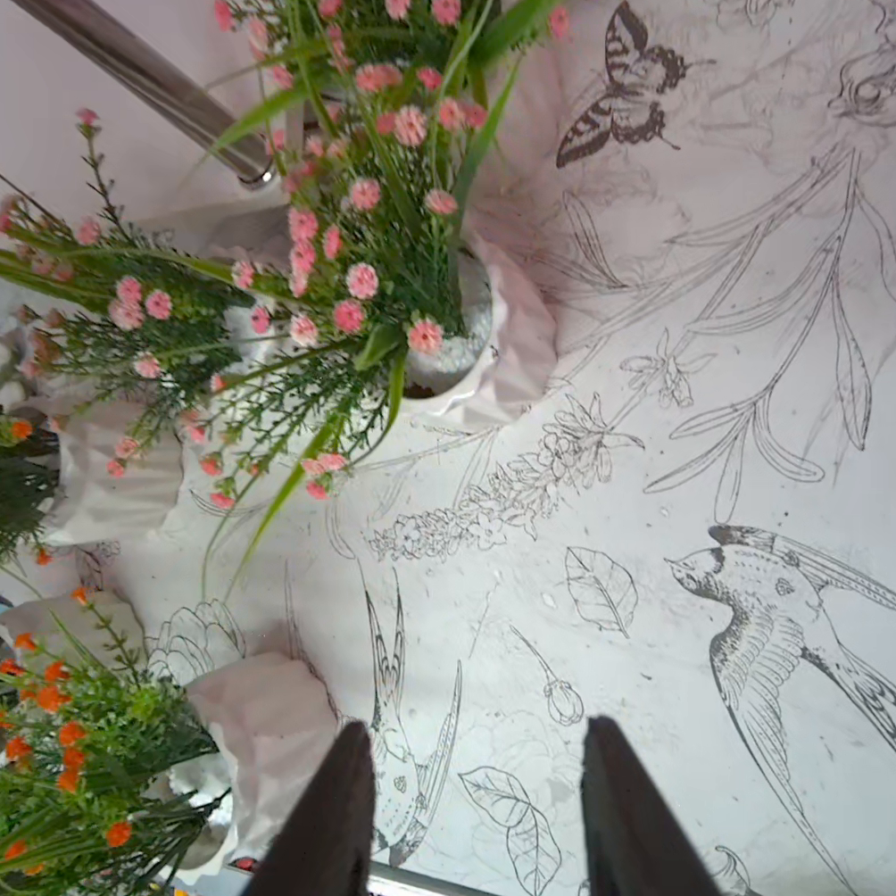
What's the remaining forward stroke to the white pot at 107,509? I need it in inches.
About 9.9 in along the axis.
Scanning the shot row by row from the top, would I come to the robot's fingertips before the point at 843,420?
No.
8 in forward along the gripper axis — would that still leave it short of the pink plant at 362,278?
no
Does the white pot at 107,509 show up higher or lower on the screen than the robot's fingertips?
The white pot at 107,509 is higher in the shot.
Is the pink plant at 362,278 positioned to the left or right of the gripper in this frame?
Left, I think.
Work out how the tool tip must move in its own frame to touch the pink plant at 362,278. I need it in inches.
Go 1.5 in left, 1.4 in up and 5.3 in forward.
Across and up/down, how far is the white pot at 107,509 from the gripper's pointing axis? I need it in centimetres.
To line the gripper up with the white pot at 107,509 in its own frame, it should move 23.6 cm left and 13.2 cm down.
